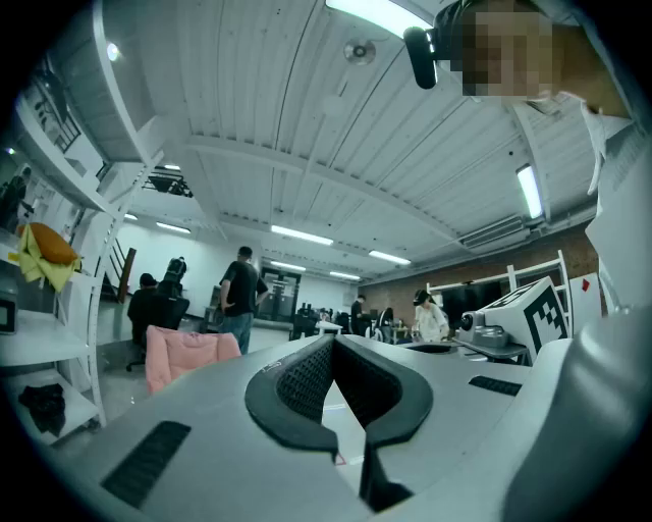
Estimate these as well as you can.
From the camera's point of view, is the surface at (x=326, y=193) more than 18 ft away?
no
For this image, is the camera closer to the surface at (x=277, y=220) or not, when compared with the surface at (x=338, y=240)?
yes
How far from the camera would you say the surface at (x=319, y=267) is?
17.5 ft
